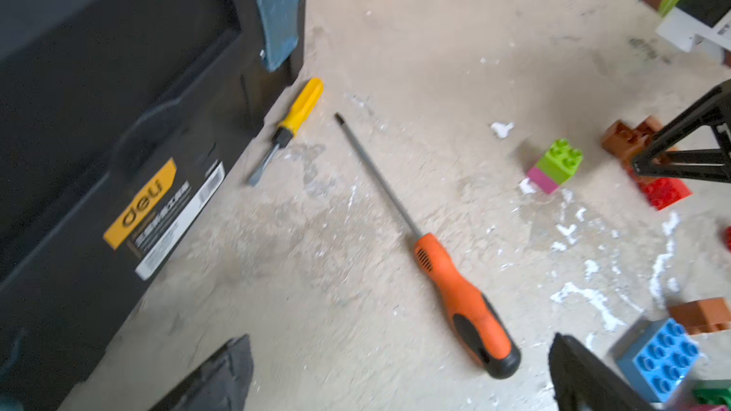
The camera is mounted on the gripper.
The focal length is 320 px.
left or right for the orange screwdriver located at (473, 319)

right

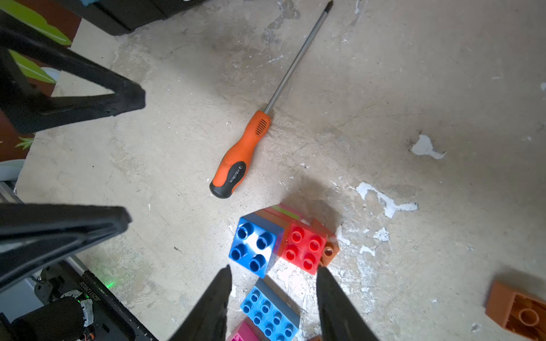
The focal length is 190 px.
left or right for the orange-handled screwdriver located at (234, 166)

left

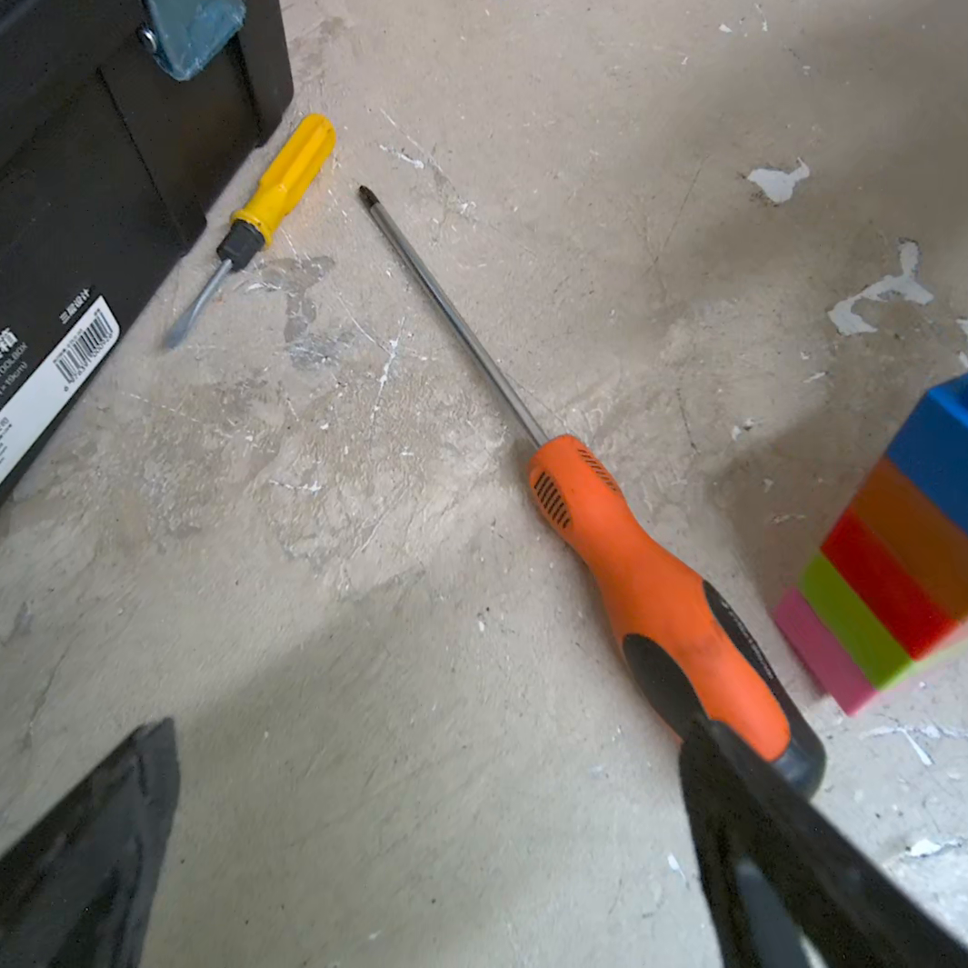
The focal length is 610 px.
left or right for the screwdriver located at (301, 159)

left

